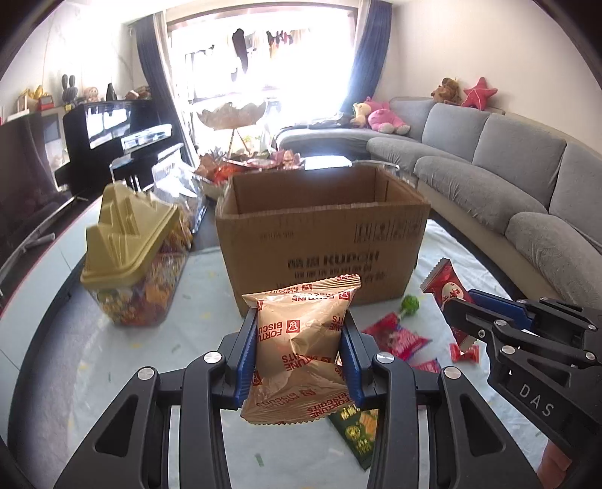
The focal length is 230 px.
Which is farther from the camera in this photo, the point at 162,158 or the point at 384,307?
the point at 162,158

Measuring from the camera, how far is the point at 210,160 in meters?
0.525

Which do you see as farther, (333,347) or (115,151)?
(115,151)

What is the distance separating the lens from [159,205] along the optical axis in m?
0.335

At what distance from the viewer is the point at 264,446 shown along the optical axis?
0.532 ft

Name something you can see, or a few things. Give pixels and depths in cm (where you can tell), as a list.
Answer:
- clear plastic jar (139, 297)
- dull yellow plastic lid (128, 241): 24.1 cm
- glossy crinkled tan foil packet (301, 346): 9.0 cm

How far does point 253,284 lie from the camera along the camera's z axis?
25.5cm

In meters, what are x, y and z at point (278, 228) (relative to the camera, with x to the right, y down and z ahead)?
(-0.019, -0.026, 0.216)

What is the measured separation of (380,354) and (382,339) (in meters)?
0.183

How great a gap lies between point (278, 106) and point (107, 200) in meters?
4.136

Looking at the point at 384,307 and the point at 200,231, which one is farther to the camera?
the point at 200,231

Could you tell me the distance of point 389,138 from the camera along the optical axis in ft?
5.170

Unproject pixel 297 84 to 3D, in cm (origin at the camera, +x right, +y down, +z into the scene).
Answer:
(-1.3, -293.8, 318.7)

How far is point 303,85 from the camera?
3.180 metres

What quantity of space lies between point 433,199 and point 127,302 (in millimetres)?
1355

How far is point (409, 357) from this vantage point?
21.1 cm

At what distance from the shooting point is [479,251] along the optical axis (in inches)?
33.56

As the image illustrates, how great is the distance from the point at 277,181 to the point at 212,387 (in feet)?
1.013
